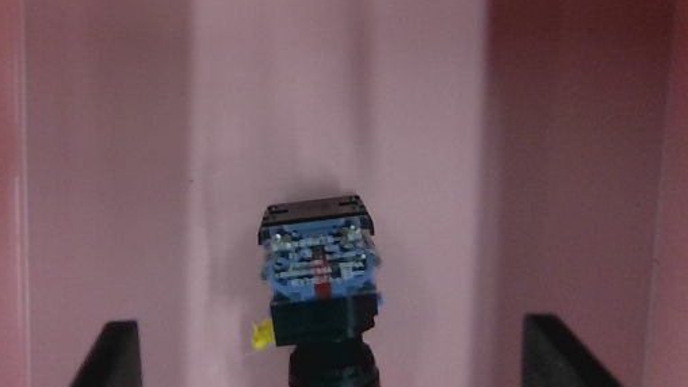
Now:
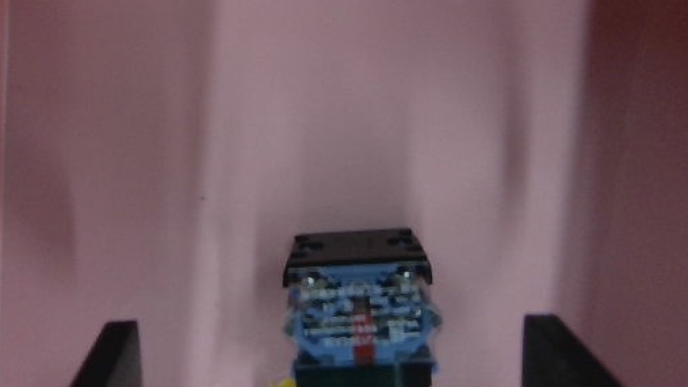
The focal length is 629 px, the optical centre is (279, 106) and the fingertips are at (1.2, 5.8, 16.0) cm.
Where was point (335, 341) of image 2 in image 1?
[299, 282]
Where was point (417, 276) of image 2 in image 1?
[361, 227]
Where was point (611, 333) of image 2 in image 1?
[521, 265]
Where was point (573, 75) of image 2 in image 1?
[479, 67]
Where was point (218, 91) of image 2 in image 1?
[199, 92]
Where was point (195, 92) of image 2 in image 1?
[180, 95]
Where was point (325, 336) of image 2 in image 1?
[292, 278]
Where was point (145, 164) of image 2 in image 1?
[142, 155]
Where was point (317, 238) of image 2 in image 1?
[284, 206]
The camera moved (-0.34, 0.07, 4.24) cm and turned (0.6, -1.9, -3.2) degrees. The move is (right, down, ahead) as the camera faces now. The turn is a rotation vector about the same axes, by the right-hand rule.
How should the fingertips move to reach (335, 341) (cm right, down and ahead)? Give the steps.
Same point in image 1: (299, 282)
Lens distortion: small
With the camera's turn undone = (299, 282) rotated by (-0.6, 1.9, 3.2) degrees = (310, 291)
Shift in y = 291 − 341 = -50 px
Pixels from centre = 291 − 106 = 185 px
Depth = (focal length × move down − pixels from centre × move ahead) ÷ shift = (629 × 0.07 − 185 × 4.24) ÷ (-50) = (44.03 − 784.4) ÷ (-50) = -740.37 ÷ (-50) = 14.8 cm
Right of the camera = (x − centre x) × depth ÷ focal length = (335 − 279) × 14.8 ÷ 629 = 1.3 cm
Down from the camera = (y − centre y) × depth ÷ focal length = (341 − 106) × 14.8 ÷ 629 = 5.5 cm
Offset = (right, down, depth) − fingertips = (1.3, 5.5, 14.8) − (1.2, 5.8, 16.0) = (0.1, -0.3, -1.2) cm
Between the fingers? yes
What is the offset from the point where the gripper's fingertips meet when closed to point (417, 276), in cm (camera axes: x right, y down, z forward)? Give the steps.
Same point in image 1: (361, 227)
Lens distortion: small
With the camera's turn undone = (361, 227) rotated by (-0.6, 1.9, 3.2) degrees = (375, 239)
Shift in x = 375 − 417 = -42 px
Pixels from centre = 375 − 279 = 96 px
Depth = (focal length × move right − pixels from centre × move ahead) ÷ shift = (629 × (-0.34) − 96 × 4.24) ÷ (-42) = (-213.86 − 407.04) ÷ (-42) = -620.9 ÷ (-42) = 14.8 cm
Right of the camera = (x − centre x) × depth ÷ focal length = (417 − 279) × 14.8 ÷ 629 = 3.2 cm
Down from the camera = (y − centre y) × depth ÷ focal length = (276 − 106) × 14.8 ÷ 629 = 4.0 cm
Offset = (right, down, depth) − fingertips = (3.2, 4.0, 14.8) − (1.2, 5.8, 16.0) = (2.0, -1.8, -1.2) cm
Between the fingers? no
